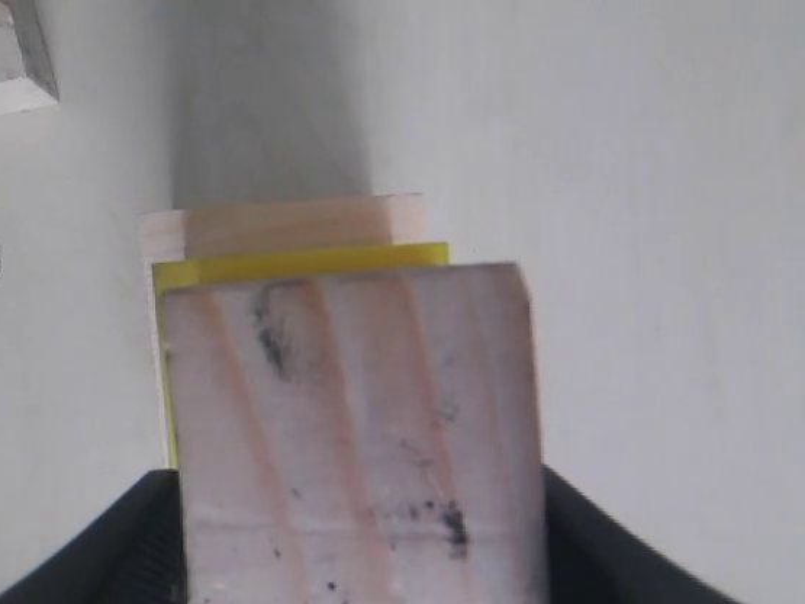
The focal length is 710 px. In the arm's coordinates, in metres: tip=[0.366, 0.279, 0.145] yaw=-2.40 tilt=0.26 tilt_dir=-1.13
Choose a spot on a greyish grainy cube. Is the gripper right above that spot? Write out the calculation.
Greyish grainy cube: pixel (356, 458)
Where the gripper would land: (348, 522)
Gap right in the image ≈ -0.001 m
Gap up in the image ≈ 0.016 m
Image right, in the arm's axes = (cos(yaw), sin(yaw)) = (cos(-2.40), sin(-2.40)) = (-0.737, -0.675)
Image up, in the arm's axes = (-sin(yaw), cos(yaw)) = (0.675, -0.737)
Move = gap right × image right + gap up × image up = -0.001 × (-0.737, -0.675) + 0.016 × (0.675, -0.737) = (0.012, -0.011) m
New position = tip + move = (0.366, 0.279) + (0.012, -0.011) = (0.378, 0.268) m
Length of the move = √(0.012² + (-0.011)²) = 0.016 m
Lined up (within 0.02 m)? 0.016 < 0.02, so yes
